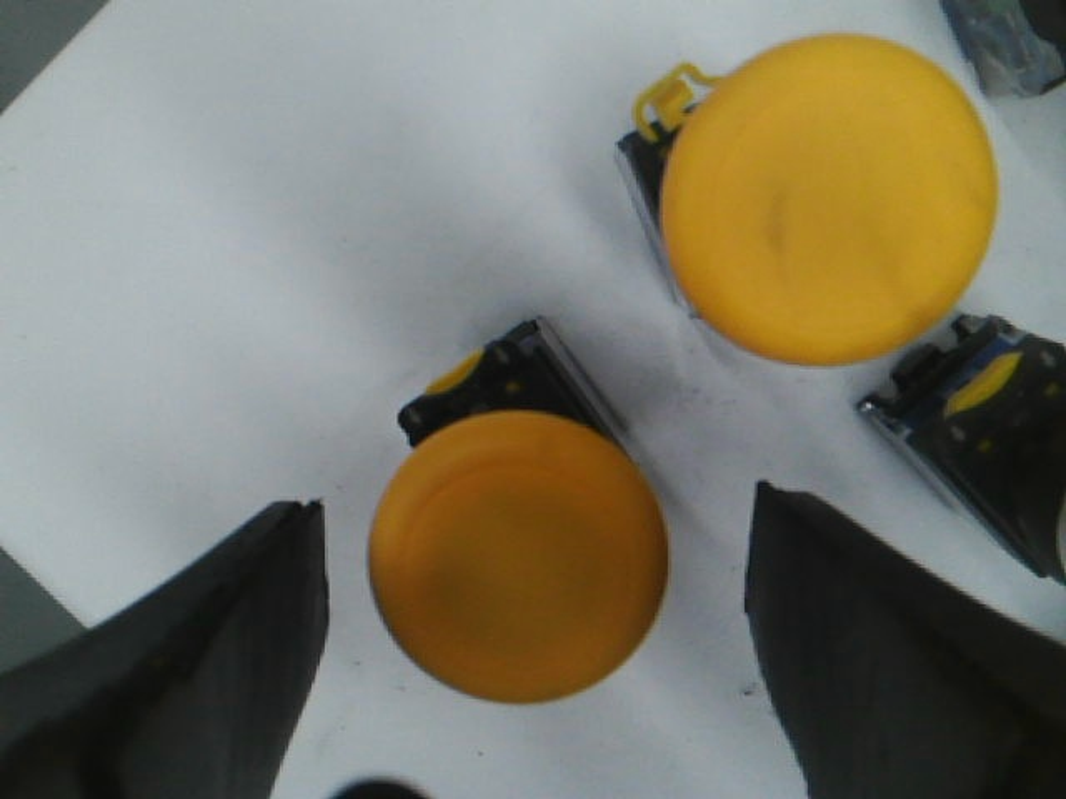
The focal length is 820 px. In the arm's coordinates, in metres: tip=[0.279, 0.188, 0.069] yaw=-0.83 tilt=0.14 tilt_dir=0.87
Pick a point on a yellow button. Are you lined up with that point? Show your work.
Yellow button: pixel (520, 533)
Spot straight below the gripper: (531, 598)
Offset right in the image ≈ -0.002 m
Offset up in the image ≈ 0.014 m
Image right, in the arm's axes = (cos(yaw), sin(yaw)) = (cos(-0.83), sin(-0.83)) = (0.675, -0.738)
Image up, in the arm's axes = (-sin(yaw), cos(yaw)) = (0.738, 0.675)
Move = offset right × image right + offset up × image up = -0.002 × (0.675, -0.738) + 0.014 × (0.738, 0.675) = (0.009, 0.011) m
Target = tip + move = (0.279, 0.188) + (0.009, 0.011) = (0.288, 0.199) m
Length of the move = √(0.009² + 0.011²) = 0.014 m
Lined up (within 0.02 m)? 0.014 < 0.02, so yes
